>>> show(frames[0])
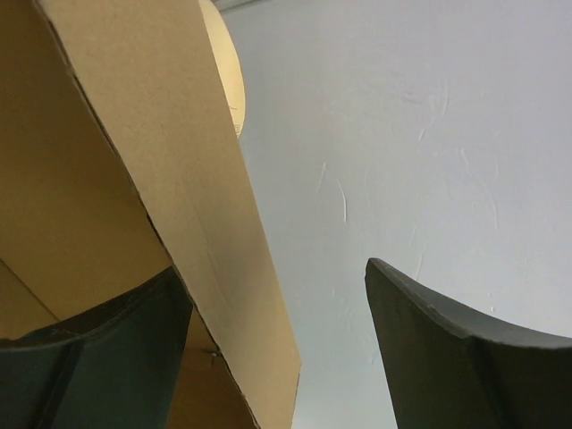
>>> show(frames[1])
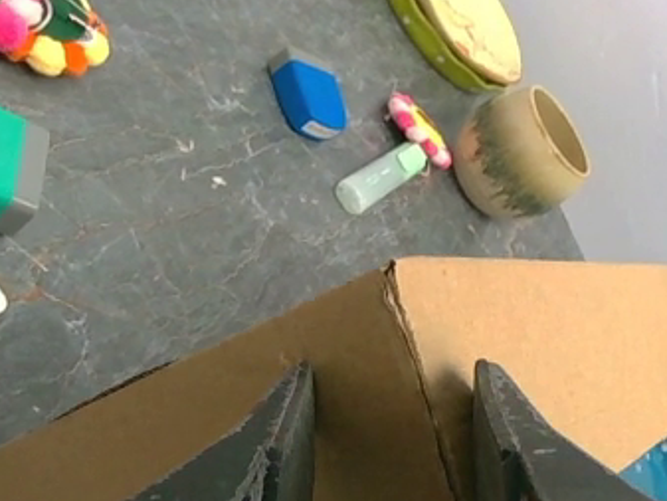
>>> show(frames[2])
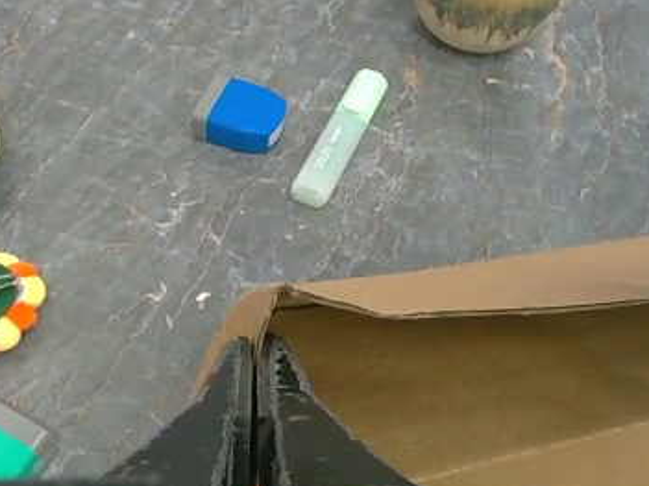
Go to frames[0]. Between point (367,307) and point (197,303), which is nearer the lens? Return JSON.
{"estimate": "point (197,303)"}
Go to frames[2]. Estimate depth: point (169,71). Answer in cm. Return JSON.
{"estimate_cm": 49.4}
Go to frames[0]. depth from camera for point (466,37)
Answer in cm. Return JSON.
{"estimate_cm": 47.7}
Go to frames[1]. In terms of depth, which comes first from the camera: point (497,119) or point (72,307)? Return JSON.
{"estimate": "point (72,307)"}
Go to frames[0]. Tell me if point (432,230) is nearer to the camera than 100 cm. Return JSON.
{"estimate": true}
